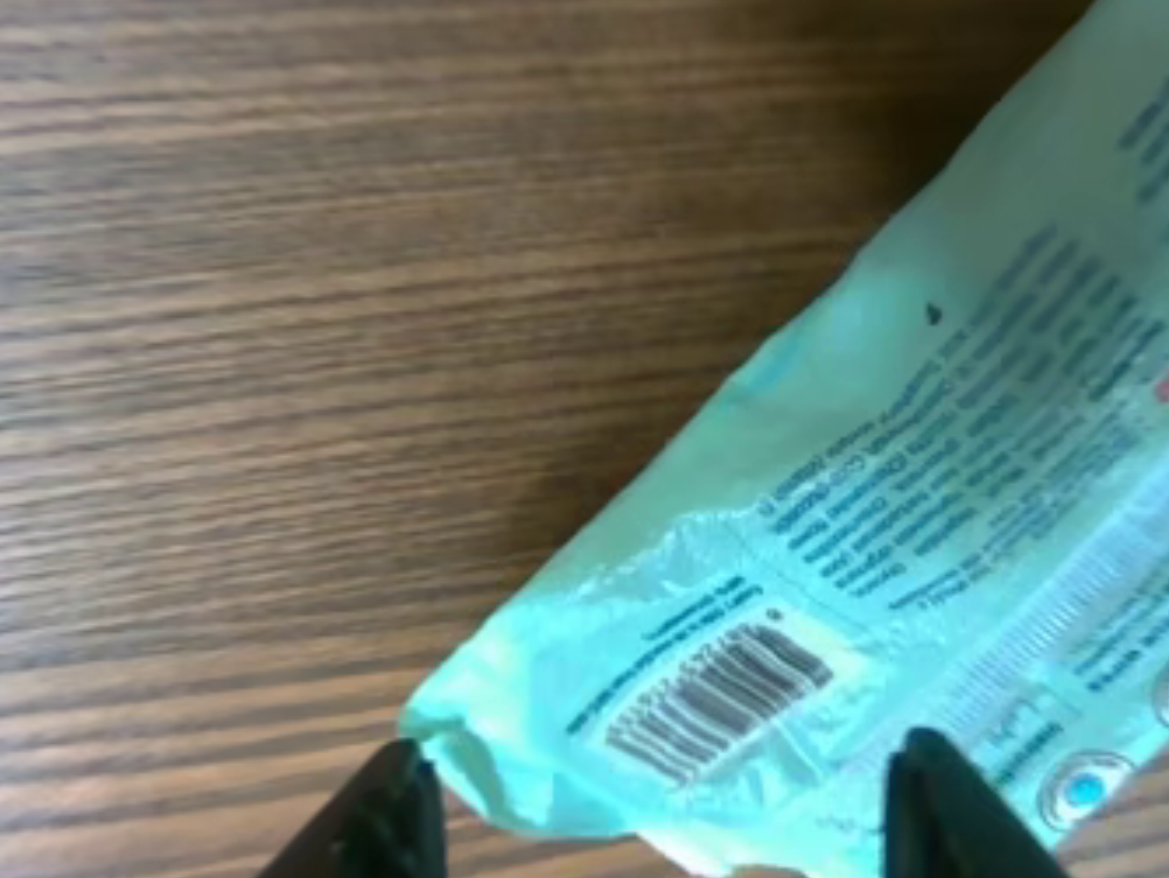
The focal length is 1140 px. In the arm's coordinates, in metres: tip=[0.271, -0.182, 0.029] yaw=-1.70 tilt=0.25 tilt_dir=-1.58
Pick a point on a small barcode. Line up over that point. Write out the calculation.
Small barcode: at (754, 673)
Where the gripper would land: (596, 618)
Error right in the picture ≈ 0.016 m
Error up in the picture ≈ -0.007 m
Picture right, in the arm's axes = (cos(yaw), sin(yaw)) = (cos(-1.70), sin(-1.70)) = (-0.129, -0.992)
Picture up, in the arm's axes = (-sin(yaw), cos(yaw)) = (0.992, -0.129)
Move = error right · picture right + error up · picture up = 0.016 · (-0.129, -0.992) + (-0.007) · (0.992, -0.129) = (-0.009, -0.015) m
Goal = tip + move = (0.271, -0.182) + (-0.009, -0.015) = (0.262, -0.197) m
Distance to move = √((-0.009)² + (-0.015)²) = 0.017 m
Already lined up (within 0.02 m)? 0.017 < 0.02, so yes
